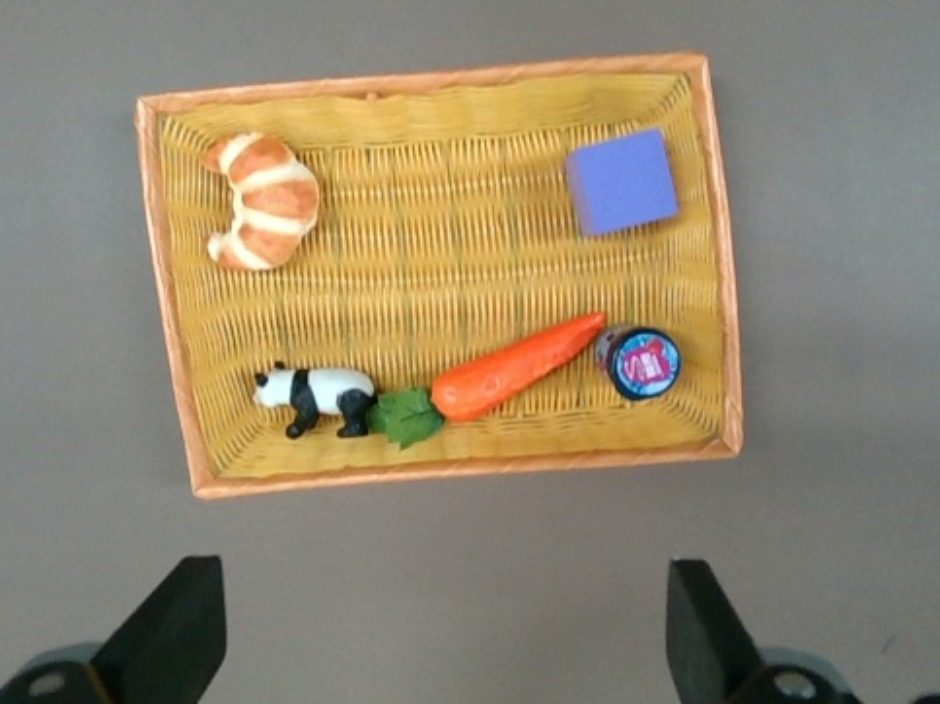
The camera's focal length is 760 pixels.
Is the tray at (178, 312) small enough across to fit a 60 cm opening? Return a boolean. True
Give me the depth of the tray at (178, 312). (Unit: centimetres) About 53.1 cm.
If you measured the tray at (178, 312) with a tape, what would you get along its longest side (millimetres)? About 396 mm.
